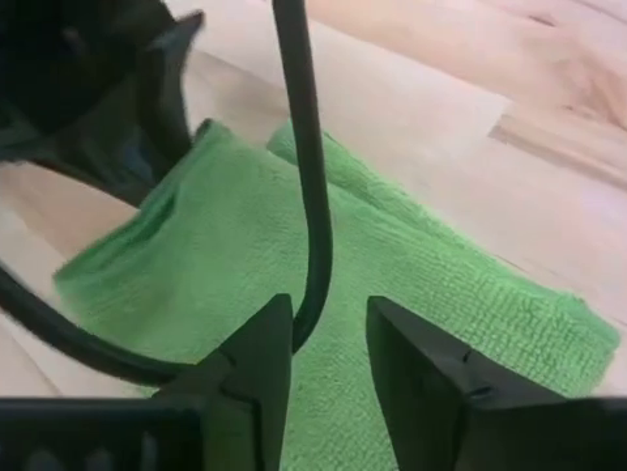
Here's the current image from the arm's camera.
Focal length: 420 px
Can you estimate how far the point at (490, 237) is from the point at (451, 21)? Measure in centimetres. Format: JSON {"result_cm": 11.6}
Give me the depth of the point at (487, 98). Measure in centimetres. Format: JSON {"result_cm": 20.2}
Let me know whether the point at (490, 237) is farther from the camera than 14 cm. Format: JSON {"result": true}
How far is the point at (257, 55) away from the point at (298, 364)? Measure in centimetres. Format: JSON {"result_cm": 16.4}
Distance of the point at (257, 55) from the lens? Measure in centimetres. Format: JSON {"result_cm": 23.2}
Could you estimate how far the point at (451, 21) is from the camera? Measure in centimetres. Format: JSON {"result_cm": 21.9}
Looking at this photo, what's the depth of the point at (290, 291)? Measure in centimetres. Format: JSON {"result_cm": 18.4}
